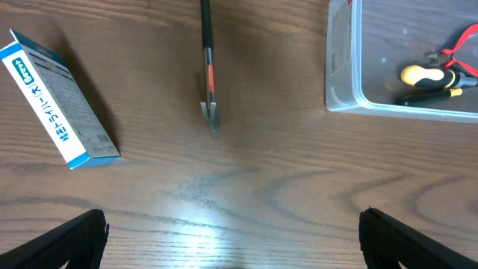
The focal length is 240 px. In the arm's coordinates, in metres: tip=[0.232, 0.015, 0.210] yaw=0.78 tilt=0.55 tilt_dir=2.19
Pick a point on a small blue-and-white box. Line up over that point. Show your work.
Small blue-and-white box: at (60, 97)
Going straight down, the gripper lands at: (222, 176)
Error right in the picture ≈ -0.169 m
Error up in the picture ≈ 0.083 m
Picture right, in the arm's axes = (cos(yaw), sin(yaw)) = (cos(0.78), sin(0.78)) = (0.711, 0.703)
Picture up, in the arm's axes = (-sin(yaw), cos(yaw)) = (-0.703, 0.711)
Move = error right * picture right + error up * picture up = -0.169 * (0.711, 0.703) + 0.083 * (-0.703, 0.711) = (-0.179, -0.060) m
Target = tip + move = (0.232, 0.015) + (-0.179, -0.060) = (0.053, -0.045) m
Length of the move = sqrt((-0.179)^2 + (-0.060)^2) = 0.189 m
Lined up before moving (within 0.02 m)? 0.189 >= 0.02, so no
